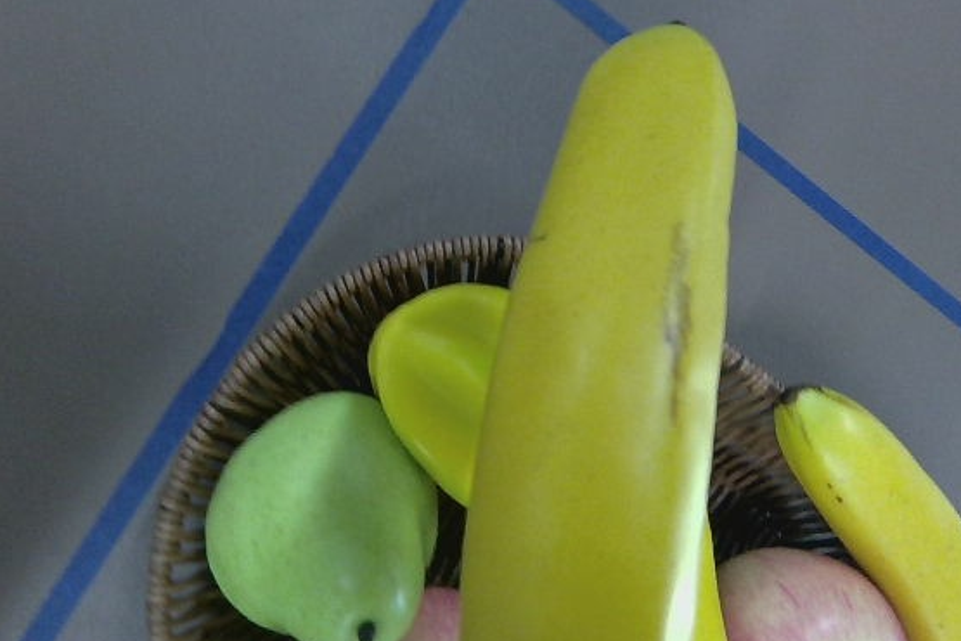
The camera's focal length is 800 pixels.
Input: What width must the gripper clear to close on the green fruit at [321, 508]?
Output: 2.6 inches.
